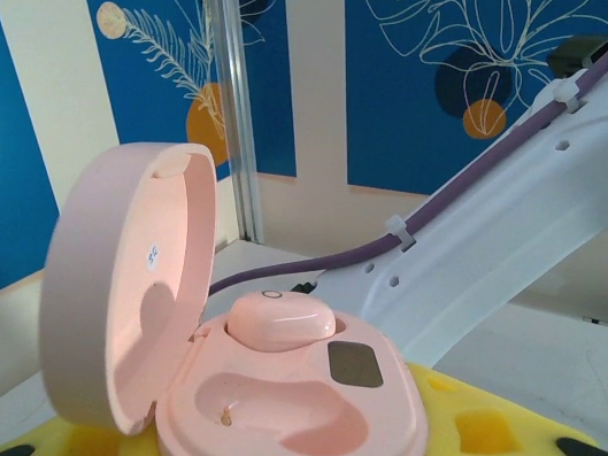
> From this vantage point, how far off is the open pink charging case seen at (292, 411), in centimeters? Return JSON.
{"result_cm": 6.9}
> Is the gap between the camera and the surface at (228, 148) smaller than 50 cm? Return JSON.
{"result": false}
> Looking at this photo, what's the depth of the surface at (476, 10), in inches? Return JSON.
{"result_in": 25.0}
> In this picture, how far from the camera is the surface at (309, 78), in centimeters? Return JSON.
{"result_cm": 80.6}
